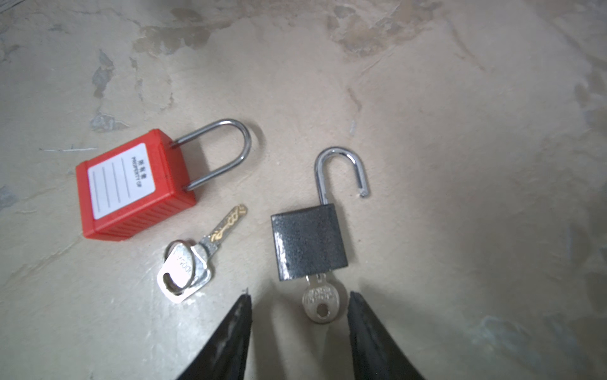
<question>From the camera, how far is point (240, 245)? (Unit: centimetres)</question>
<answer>11.1 centimetres</answer>
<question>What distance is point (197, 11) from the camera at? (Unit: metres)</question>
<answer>0.164 metres</answer>
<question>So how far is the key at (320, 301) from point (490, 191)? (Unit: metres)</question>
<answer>0.101 metres</answer>
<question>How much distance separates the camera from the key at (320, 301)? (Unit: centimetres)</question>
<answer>9.6 centimetres</answer>
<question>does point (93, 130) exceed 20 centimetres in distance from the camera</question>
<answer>no</answer>
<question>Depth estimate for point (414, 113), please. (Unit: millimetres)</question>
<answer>125 millimetres</answer>
